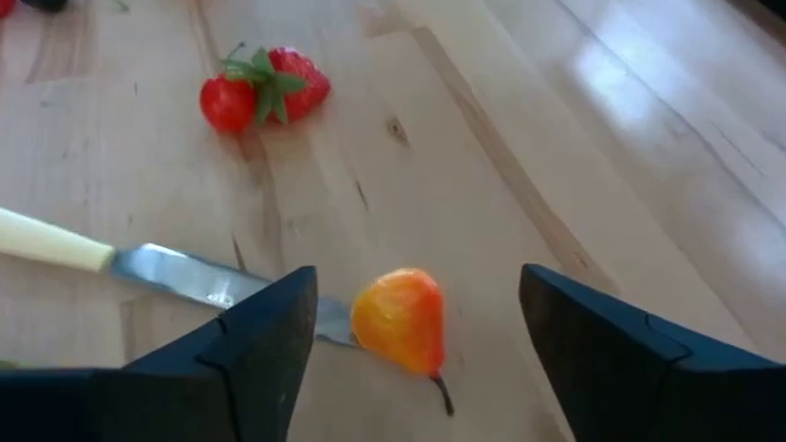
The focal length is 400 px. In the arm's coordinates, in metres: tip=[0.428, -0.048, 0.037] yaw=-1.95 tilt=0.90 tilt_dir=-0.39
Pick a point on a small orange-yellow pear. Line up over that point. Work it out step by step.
Small orange-yellow pear: pixel (399, 321)
Spot straight below the gripper: (421, 310)
Error right in the picture: about -0.007 m
Error up in the picture: about -0.004 m
Picture right, in the arm's axes = (cos(yaw), sin(yaw)) = (cos(-1.95), sin(-1.95)) = (-0.370, -0.929)
Picture up, in the arm's axes = (-sin(yaw), cos(yaw)) = (0.929, -0.370)
Move = error right * picture right + error up * picture up = -0.007 * (-0.370, -0.929) + (-0.004) * (0.929, -0.370) = (-0.001, 0.008) m
Target = tip + move = (0.428, -0.048) + (-0.001, 0.008) = (0.427, -0.040) m
Length of the move = sqrt((-0.001)^2 + 0.008^2) = 0.008 m
Lined up already (within 0.02 m)? 0.008 < 0.02, so yes
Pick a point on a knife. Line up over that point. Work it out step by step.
Knife: pixel (149, 270)
Spot straight below the gripper: (421, 310)
Error right in the picture: about -0.099 m
Error up in the picture: about 0.018 m
Picture right, in the arm's axes = (cos(yaw), sin(yaw)) = (cos(-1.95), sin(-1.95)) = (-0.370, -0.929)
Picture up, in the arm's axes = (-sin(yaw), cos(yaw)) = (0.929, -0.370)
Move = error right * picture right + error up * picture up = -0.099 * (-0.370, -0.929) + 0.018 * (0.929, -0.370) = (0.053, 0.085) m
Target = tip + move = (0.428, -0.048) + (0.053, 0.085) = (0.481, 0.037) m
Length of the move = sqrt(0.053^2 + 0.085^2) = 0.100 m
Lined up already (within 0.02 m)? 0.100 >= 0.02, so no
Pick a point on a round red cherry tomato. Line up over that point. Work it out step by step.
Round red cherry tomato: pixel (227, 103)
Spot straight below the gripper: (421, 310)
Error right in the picture: about -0.080 m
Error up in the picture: about 0.089 m
Picture right, in the arm's axes = (cos(yaw), sin(yaw)) = (cos(-1.95), sin(-1.95)) = (-0.370, -0.929)
Picture up, in the arm's axes = (-sin(yaw), cos(yaw)) = (0.929, -0.370)
Move = error right * picture right + error up * picture up = -0.080 * (-0.370, -0.929) + 0.089 * (0.929, -0.370) = (0.112, 0.041) m
Target = tip + move = (0.428, -0.048) + (0.112, 0.041) = (0.540, -0.007) m
Length of the move = sqrt(0.112^2 + 0.041^2) = 0.119 m
Lined up already (within 0.02 m)? 0.119 >= 0.02, so no
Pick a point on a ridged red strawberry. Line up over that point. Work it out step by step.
Ridged red strawberry: pixel (296, 76)
Spot straight below the gripper: (421, 310)
Error right in the picture: about -0.050 m
Error up in the picture: about 0.098 m
Picture right, in the arm's axes = (cos(yaw), sin(yaw)) = (cos(-1.95), sin(-1.95)) = (-0.370, -0.929)
Picture up, in the arm's axes = (-sin(yaw), cos(yaw)) = (0.929, -0.370)
Move = error right * picture right + error up * picture up = -0.050 * (-0.370, -0.929) + 0.098 * (0.929, -0.370) = (0.110, 0.010) m
Target = tip + move = (0.428, -0.048) + (0.110, 0.010) = (0.538, -0.038) m
Length of the move = sqrt(0.110^2 + 0.010^2) = 0.110 m
Lined up already (within 0.02 m)? 0.110 >= 0.02, so no
